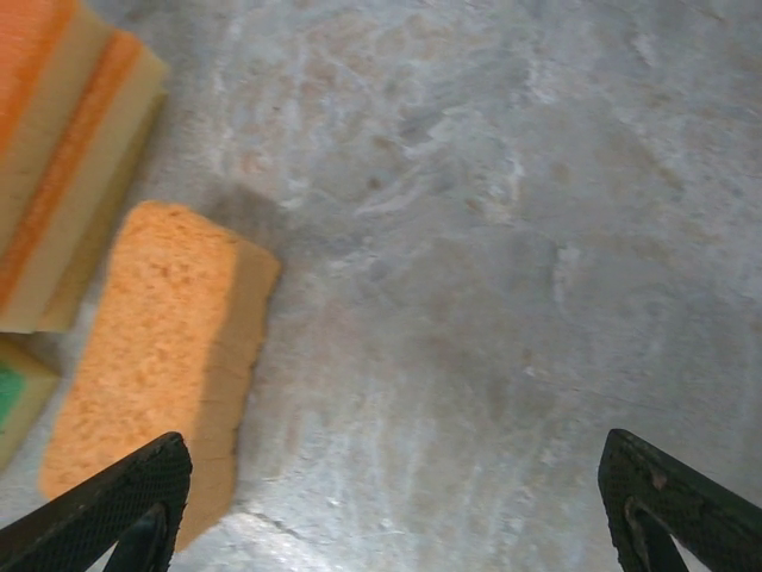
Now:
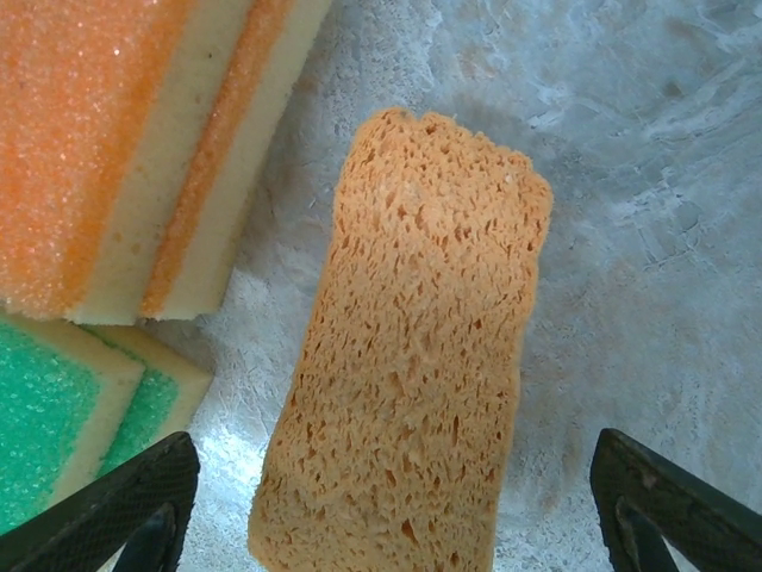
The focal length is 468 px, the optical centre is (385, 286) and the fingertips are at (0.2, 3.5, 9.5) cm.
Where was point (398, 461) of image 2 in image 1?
[135, 427]
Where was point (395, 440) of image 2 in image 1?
[136, 414]
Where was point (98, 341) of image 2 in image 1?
out of view
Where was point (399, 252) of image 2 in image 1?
[149, 291]
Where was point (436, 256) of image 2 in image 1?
[171, 294]
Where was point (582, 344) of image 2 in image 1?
[304, 360]
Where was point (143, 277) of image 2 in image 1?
out of view
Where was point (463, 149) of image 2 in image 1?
[191, 226]
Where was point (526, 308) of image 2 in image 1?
[216, 328]
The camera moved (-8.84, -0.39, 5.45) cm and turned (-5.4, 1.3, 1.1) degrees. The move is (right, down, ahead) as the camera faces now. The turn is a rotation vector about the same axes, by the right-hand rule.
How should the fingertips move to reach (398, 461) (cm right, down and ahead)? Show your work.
In image 1: (135, 427)
Lens distortion: small
Corrected for the turn = (135, 427) rotated by (5.4, -1.3, -1.1) degrees = (130, 386)
Parallax in x = 130 - 398 = -268 px
Pixels from centre = 130 - 385 = -255 px
Depth = (focal length * move right - pixels from centre * move ahead) / parallax = (468 * (-8.84) - (-255) * 5.45) / (-268) = (-4137.12 - (-1389.75)) / (-268) = -2747.37 / (-268) = 10.3 cm
Right of the camera = (x - centre x) * depth / focal length = (398 - 385) * 10.3 / 468 = 0.3 cm
Down from the camera = (y - centre y) * depth / focal length = (461 - 286) * 10.3 / 468 = 3.9 cm
From the fingertips = (right, down, depth) - fingertips = (0.3, 3.9, 10.3) - (0.2, 3.5, 9.5) = (0.1, 0.4, 0.8) cm
Between the fingers? maybe
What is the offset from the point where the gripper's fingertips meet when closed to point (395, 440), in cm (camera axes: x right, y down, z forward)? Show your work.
In image 1: (136, 414)
Lens distortion: small
Corrected for the turn = (136, 414) rotated by (5.4, -1.3, -1.1) degrees = (130, 374)
Parallax in x = 130 - 395 = -265 px
Pixels from centre = 130 - 385 = -255 px
Depth = (focal length * move right - pixels from centre * move ahead) / parallax = (468 * (-8.84) - (-255) * 5.45) / (-265) = (-4137.12 - (-1389.75)) / (-265) = -2747.37 / (-265) = 10.4 cm
Right of the camera = (x - centre x) * depth / focal length = (395 - 385) * 10.4 / 468 = 0.2 cm
Down from the camera = (y - centre y) * depth / focal length = (440 - 286) * 10.4 / 468 = 3.4 cm
From the fingertips = (right, down, depth) - fingertips = (0.2, 3.4, 10.4) - (0.2, 3.5, 9.5) = (0.0, -0.1, 0.9) cm
Between the fingers? maybe
